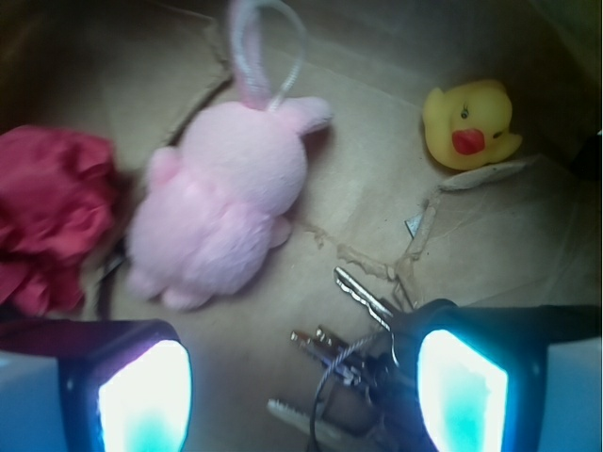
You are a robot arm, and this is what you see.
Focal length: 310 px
silver keys in frame: Yes
pink plush toy pixel: x=222, y=203
lens-to-pixel x=332, y=219 distance: 0.12m
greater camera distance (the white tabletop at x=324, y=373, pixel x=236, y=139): Not visible
